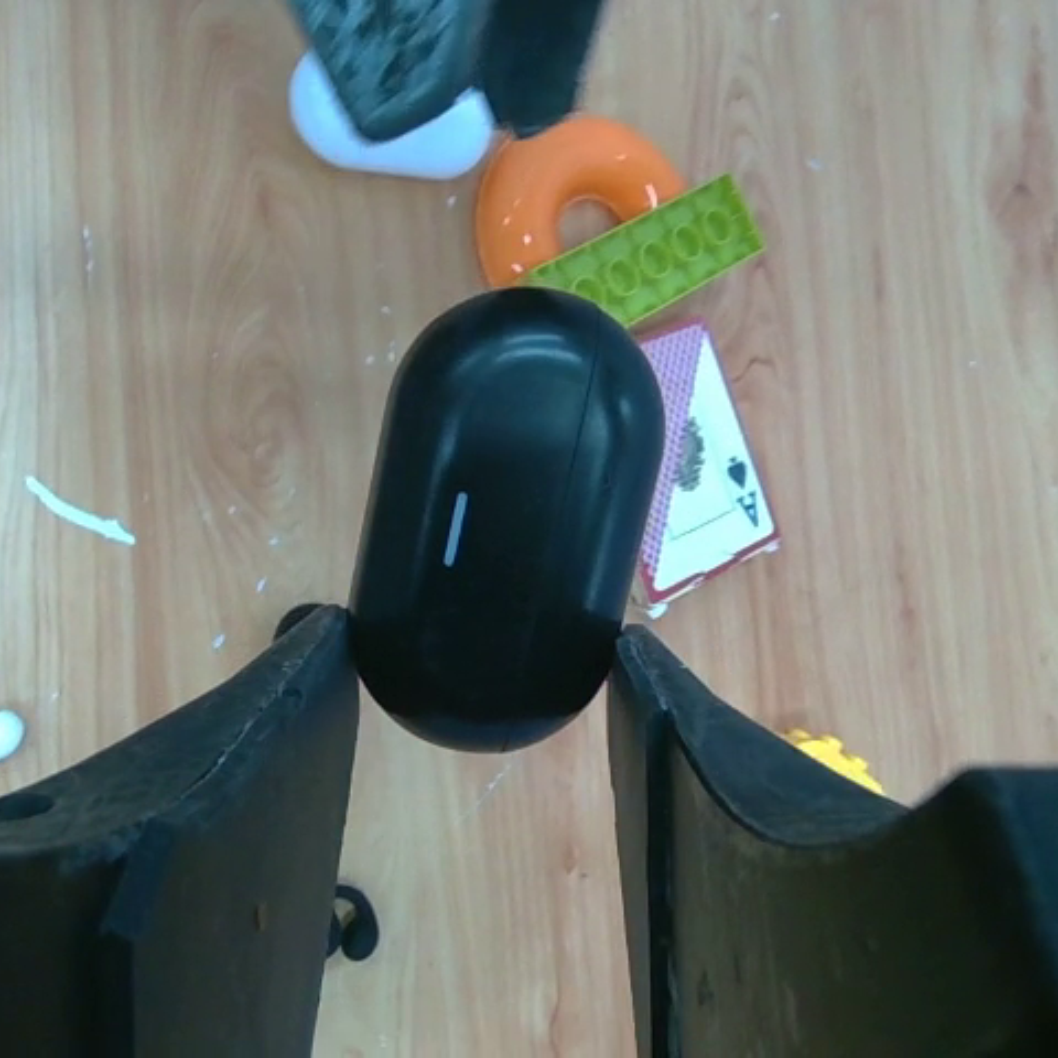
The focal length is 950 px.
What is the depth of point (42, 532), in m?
0.27
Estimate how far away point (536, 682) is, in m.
0.13
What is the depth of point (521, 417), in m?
0.12
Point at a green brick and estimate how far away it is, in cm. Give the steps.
Position in the image: (682, 243)
Edge pixels: (626, 224), (667, 304)
Size in pixels = √((667 - 626)² + (304 - 224)²) = 90 px
True size ≈ 3.1 cm
Distance from the camera = focal length · true size / size in pixels = 950 · 3.1 / 90 = 32.7 cm
